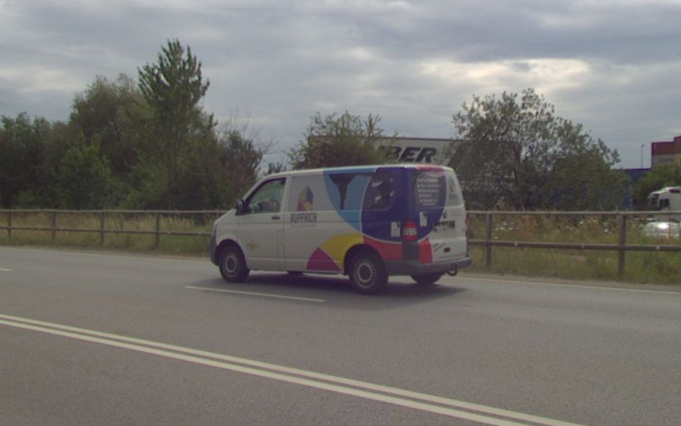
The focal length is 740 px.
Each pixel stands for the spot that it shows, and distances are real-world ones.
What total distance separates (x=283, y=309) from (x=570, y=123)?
18000 mm

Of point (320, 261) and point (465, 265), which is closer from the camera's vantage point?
point (465, 265)

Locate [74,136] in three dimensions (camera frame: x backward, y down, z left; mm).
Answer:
(-54661, -5507, 19650)

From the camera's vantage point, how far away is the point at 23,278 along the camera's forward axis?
14869 millimetres

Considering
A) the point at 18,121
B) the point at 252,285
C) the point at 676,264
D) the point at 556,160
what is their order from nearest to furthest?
1. the point at 252,285
2. the point at 676,264
3. the point at 556,160
4. the point at 18,121

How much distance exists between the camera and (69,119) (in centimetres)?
5408

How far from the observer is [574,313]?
9.27 meters

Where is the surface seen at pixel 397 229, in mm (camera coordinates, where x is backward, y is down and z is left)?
(-10854, 224, -832)

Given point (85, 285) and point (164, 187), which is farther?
point (164, 187)

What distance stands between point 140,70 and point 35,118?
27293 millimetres

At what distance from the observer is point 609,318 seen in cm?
900

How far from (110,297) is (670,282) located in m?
9.09

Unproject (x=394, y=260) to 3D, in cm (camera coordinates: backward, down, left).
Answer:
(-1090, 67, -78)

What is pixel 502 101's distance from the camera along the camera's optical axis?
26.0 m

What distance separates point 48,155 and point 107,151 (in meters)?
4.79

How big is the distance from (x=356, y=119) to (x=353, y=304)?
59.0 ft

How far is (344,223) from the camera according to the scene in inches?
451

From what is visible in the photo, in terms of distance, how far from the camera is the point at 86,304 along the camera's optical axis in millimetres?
10772

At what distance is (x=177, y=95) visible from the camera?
34999 millimetres

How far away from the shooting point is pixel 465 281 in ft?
33.6

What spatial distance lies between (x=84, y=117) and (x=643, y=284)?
4822 cm

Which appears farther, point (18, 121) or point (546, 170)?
point (18, 121)

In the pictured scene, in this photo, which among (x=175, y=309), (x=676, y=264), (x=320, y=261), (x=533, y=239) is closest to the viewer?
(x=175, y=309)
